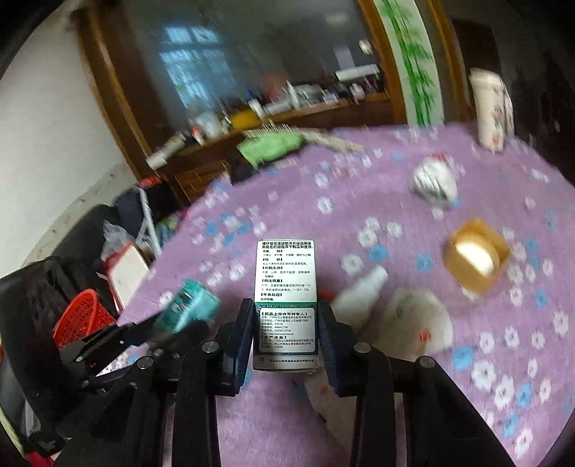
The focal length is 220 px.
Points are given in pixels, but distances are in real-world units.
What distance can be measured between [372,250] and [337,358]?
177 mm

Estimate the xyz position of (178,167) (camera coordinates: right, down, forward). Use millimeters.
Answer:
(-547, -420, 1000)

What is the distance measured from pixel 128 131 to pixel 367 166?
1.466 meters

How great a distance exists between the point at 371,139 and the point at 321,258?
396 mm

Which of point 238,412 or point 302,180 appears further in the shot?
point 302,180

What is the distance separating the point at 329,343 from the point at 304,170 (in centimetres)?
40.7

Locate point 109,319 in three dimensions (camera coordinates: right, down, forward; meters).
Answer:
(-0.322, 0.133, 0.298)

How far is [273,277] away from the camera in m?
0.122

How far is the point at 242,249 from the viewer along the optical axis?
303 millimetres

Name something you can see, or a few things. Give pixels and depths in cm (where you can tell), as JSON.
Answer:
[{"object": "red basket", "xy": [82, 316]}, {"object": "teal pack", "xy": [188, 311], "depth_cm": 15.1}, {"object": "yellow tape roll", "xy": [475, 255]}, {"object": "black bin", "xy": [32, 306]}, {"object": "white medicine box", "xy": [286, 287], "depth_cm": 12.0}, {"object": "white spray bottle", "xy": [359, 294], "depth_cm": 17.1}]

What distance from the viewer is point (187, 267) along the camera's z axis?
1.042ft

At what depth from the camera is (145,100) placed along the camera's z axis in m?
0.882

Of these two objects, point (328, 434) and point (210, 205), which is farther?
point (210, 205)

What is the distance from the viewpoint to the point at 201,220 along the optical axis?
1.354ft

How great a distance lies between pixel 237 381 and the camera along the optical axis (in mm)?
67

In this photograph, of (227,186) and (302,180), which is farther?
(227,186)

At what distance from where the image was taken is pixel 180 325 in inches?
5.83

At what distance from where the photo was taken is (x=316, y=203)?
0.325 meters
